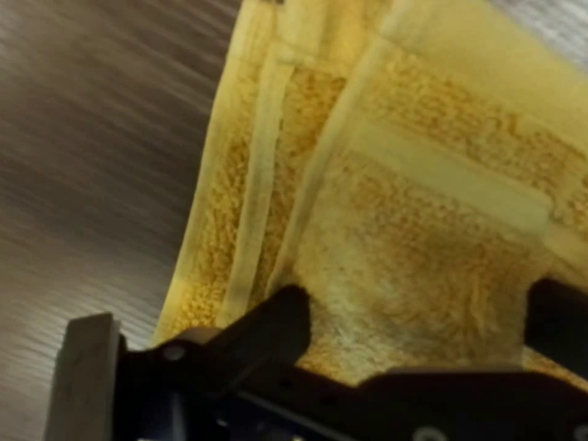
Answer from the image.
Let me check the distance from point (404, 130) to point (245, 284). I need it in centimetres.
~6.7 centimetres
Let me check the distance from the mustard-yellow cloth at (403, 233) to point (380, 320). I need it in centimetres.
~3.0 centimetres
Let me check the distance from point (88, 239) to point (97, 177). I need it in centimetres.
~2.0 centimetres
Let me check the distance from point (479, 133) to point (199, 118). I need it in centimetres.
~7.9 centimetres
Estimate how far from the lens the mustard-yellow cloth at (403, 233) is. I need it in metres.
~0.132 metres
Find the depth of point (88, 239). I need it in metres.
~0.145 metres
